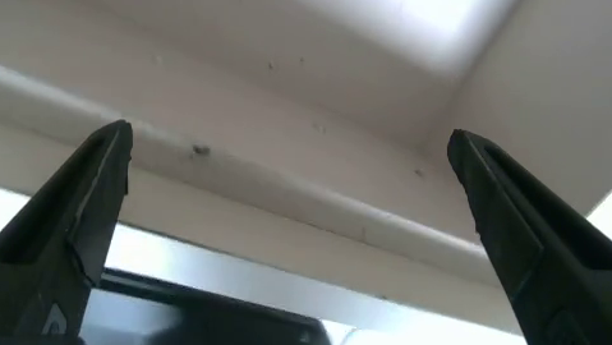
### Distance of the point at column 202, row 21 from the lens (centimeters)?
25.6 centimeters.

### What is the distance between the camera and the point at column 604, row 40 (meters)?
0.234 meters.

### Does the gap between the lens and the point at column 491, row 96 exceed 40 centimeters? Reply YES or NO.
NO.

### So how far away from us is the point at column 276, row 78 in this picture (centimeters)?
28.3 centimeters.

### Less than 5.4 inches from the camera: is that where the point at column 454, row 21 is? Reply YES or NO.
NO.

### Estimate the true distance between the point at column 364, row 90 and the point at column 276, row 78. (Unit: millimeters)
66 millimeters.

